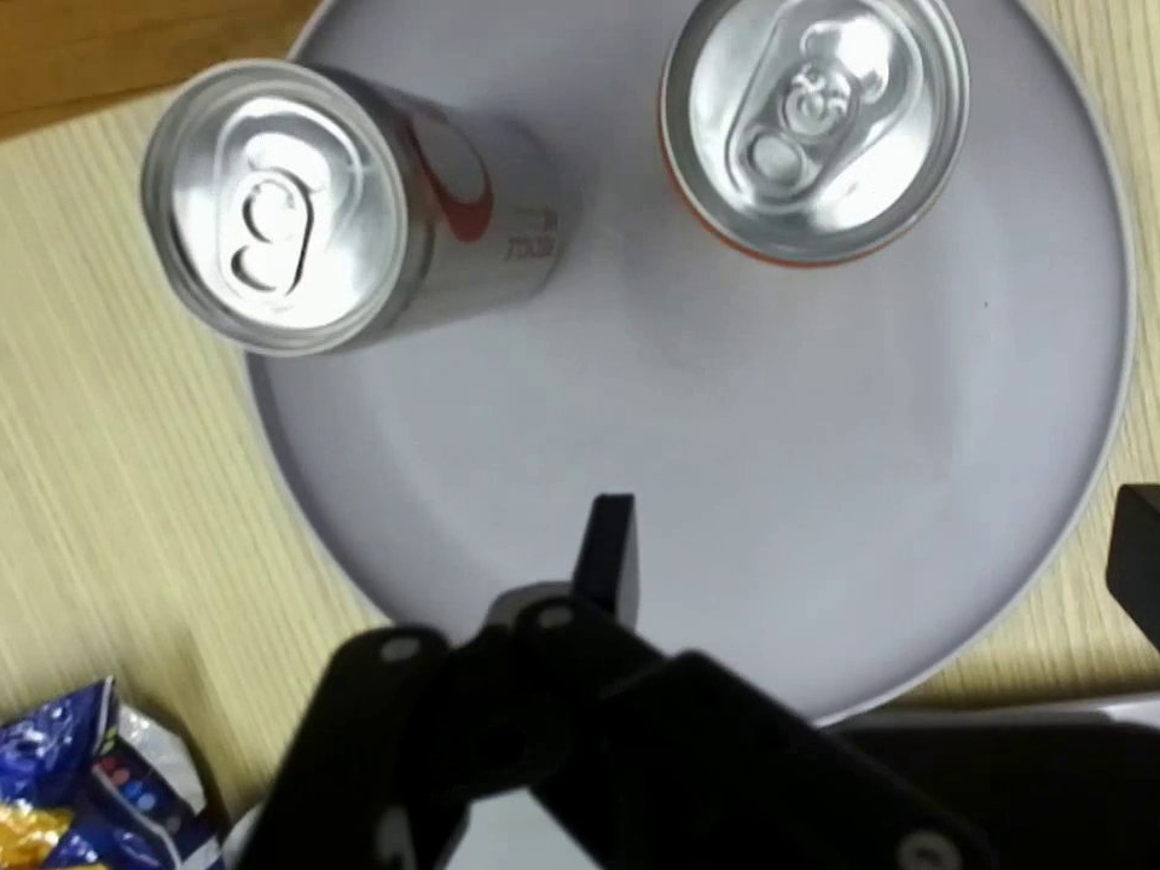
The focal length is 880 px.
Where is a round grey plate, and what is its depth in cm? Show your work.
Position in the image: (848, 418)
Edges: (249, 360), (1129, 360)
Size in pixels = 1129 − 249 = 880 px
Actual size ≈ 26.6 cm
Depth = focal length × actual size ÷ size in pixels = 880 × 26.6 ÷ 880 = 26.6 cm
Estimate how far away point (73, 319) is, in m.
0.29
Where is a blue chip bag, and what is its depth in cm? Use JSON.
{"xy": [64, 789], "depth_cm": 29.0}
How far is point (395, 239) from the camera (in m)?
0.17
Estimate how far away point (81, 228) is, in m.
0.28
